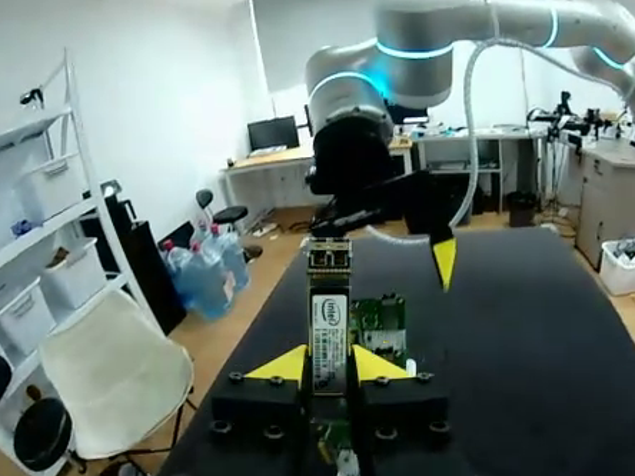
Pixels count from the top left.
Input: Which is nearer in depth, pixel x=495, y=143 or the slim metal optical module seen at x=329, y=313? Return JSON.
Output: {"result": "slim metal optical module seen at x=329, y=313"}
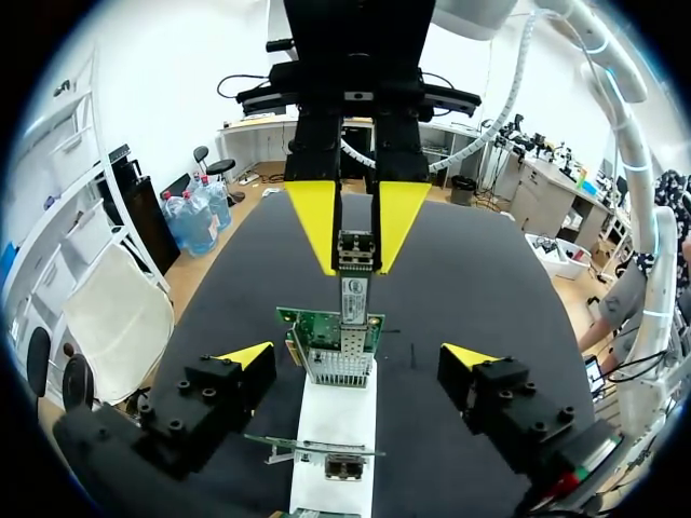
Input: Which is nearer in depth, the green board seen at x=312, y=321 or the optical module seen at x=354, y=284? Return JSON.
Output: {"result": "optical module"}
